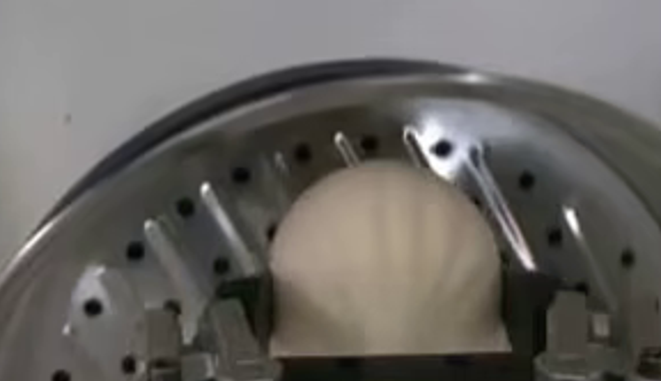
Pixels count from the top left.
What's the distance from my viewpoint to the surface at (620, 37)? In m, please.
0.433 m
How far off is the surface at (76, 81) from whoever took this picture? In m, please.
0.402 m
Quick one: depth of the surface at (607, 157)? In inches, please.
11.0 in
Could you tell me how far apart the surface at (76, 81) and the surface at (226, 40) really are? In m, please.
0.081 m
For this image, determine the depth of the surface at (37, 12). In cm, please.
39.2 cm
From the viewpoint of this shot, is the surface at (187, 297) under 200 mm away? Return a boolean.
False
